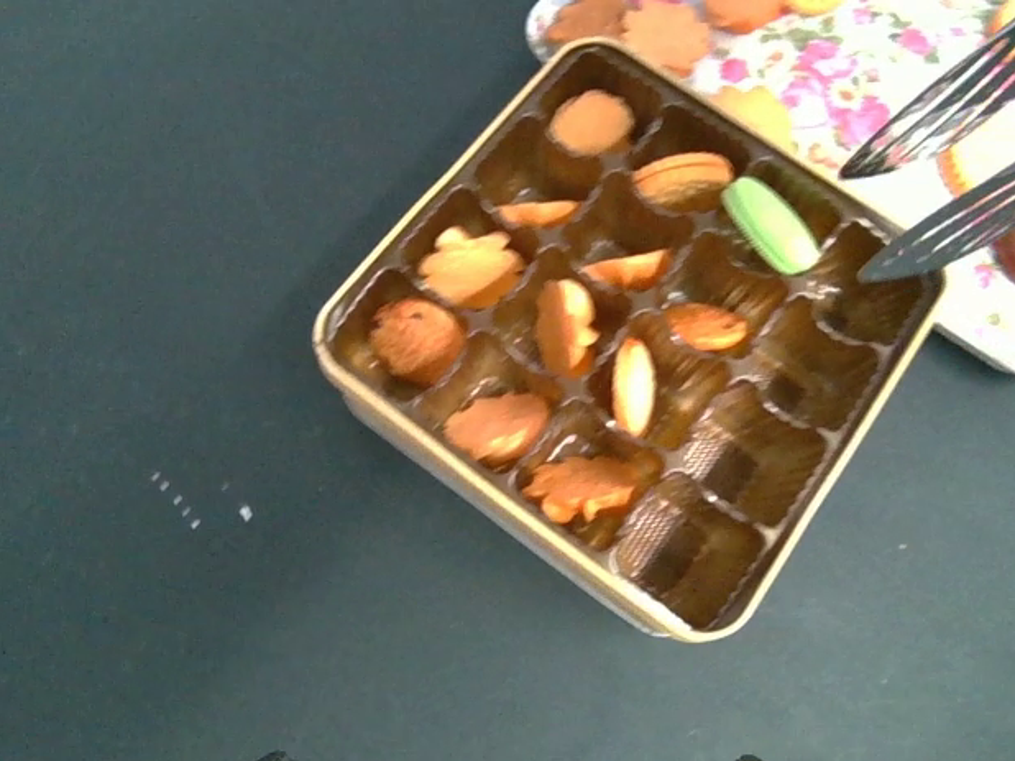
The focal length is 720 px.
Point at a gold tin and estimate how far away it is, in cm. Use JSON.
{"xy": [767, 406], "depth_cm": 26.2}
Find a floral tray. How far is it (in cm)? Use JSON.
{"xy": [849, 61], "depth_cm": 35.7}
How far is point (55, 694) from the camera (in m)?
0.27
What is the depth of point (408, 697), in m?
0.27
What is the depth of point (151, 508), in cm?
29.0
